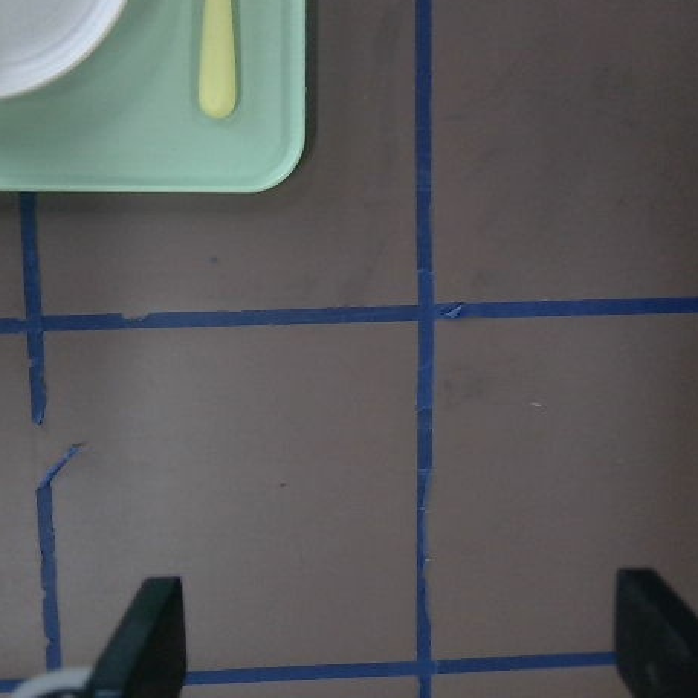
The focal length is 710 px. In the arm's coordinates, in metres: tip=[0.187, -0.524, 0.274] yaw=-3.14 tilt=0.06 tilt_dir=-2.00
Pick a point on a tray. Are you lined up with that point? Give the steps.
Tray: pixel (119, 126)
Spot straight below the gripper: (353, 401)
Error right in the picture ≈ -0.139 m
Error up in the picture ≈ 0.173 m
Picture right, in the arm's axes = (cos(yaw), sin(yaw)) = (cos(-3.14), sin(-3.14)) = (-1.000, -0.002)
Picture up, in the arm's axes = (-sin(yaw), cos(yaw)) = (0.002, -1.000)
Move = error right × picture right + error up × picture up = -0.139 × (-1.000, -0.002) + 0.173 × (0.002, -1.000) = (0.139, -0.173) m
Goal = tip + move = (0.187, -0.524) + (0.139, -0.173) = (0.326, -0.697) m
Distance to move = √(0.139² + (-0.173)²) = 0.222 m
Lined up (within 0.02 m)? 0.222 ≥ 0.02, so no
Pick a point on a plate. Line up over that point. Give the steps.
Plate: pixel (38, 17)
Spot straight below the gripper: (353, 401)
Error right in the picture ≈ -0.183 m
Error up in the picture ≈ 0.236 m
Picture right, in the arm's axes = (cos(yaw), sin(yaw)) = (cos(-3.14), sin(-3.14)) = (-1.000, -0.002)
Picture up, in the arm's axes = (-sin(yaw), cos(yaw)) = (0.002, -1.000)
Move = error right × picture right + error up × picture up = -0.183 × (-1.000, -0.002) + 0.236 × (0.002, -1.000) = (0.183, -0.236) m
Goal = tip + move = (0.187, -0.524) + (0.183, -0.236) = (0.370, -0.760) m
Distance to move = √(0.183² + (-0.236)²) = 0.299 m
Already lined up (within 0.02 m)? 0.299 ≥ 0.02, so no
